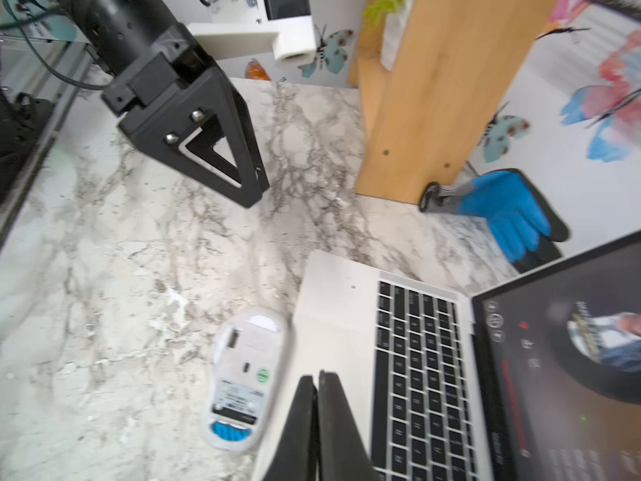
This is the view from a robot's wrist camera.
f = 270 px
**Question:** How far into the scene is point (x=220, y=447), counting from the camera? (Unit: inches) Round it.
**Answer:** 8

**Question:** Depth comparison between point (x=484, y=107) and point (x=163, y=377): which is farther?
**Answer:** point (x=484, y=107)

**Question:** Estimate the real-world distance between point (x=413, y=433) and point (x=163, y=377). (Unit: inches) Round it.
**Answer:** 9

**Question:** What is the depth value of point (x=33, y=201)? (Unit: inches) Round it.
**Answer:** 12

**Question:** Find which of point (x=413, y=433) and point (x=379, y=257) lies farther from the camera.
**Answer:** point (x=379, y=257)

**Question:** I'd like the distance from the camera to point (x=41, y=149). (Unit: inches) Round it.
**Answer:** 14

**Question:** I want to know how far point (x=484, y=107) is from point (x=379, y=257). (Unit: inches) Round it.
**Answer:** 9

